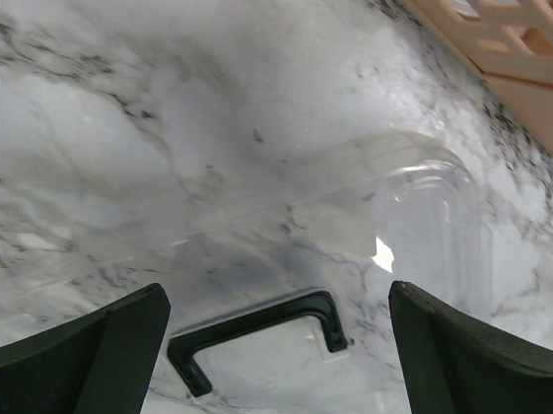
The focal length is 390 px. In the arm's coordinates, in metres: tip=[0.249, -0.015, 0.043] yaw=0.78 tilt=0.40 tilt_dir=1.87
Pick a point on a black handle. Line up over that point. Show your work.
Black handle: pixel (317, 305)
Going straight down, the gripper lands at: (266, 249)
Offset right in the image ~ 0.018 m
Offset up in the image ~ -0.017 m
Image right, in the arm's axes = (cos(yaw), sin(yaw)) = (cos(0.78), sin(0.78)) = (0.711, 0.703)
Image up, in the arm's axes = (-sin(yaw), cos(yaw)) = (-0.703, 0.711)
Move = offset right * image right + offset up * image up = 0.018 * (0.711, 0.703) + (-0.017) * (-0.703, 0.711) = (0.025, 0.001) m
Target = tip + move = (0.249, -0.015) + (0.025, 0.001) = (0.274, -0.014) m
Distance to move = sqrt(0.025**2 + 0.001**2) = 0.025 m
Lined up before the move (within 0.02 m)? 0.025 >= 0.02, so no
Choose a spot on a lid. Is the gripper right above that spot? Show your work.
Lid: pixel (278, 374)
Going straight down, the gripper lands at: (266, 249)
Offset right in the image ~ 0.004 m
Offset up in the image ~ -0.084 m
Image right, in the arm's axes = (cos(yaw), sin(yaw)) = (cos(0.78), sin(0.78)) = (0.711, 0.703)
Image up, in the arm's axes = (-sin(yaw), cos(yaw)) = (-0.703, 0.711)
Move = offset right * image right + offset up * image up = 0.004 * (0.711, 0.703) + (-0.084) * (-0.703, 0.711) = (0.062, -0.057) m
Target = tip + move = (0.249, -0.015) + (0.062, -0.057) = (0.311, -0.072) m
Distance to move = sqrt(0.062**2 + (-0.057)**2) = 0.084 m
Lined up (within 0.02 m)? 0.084 >= 0.02, so no
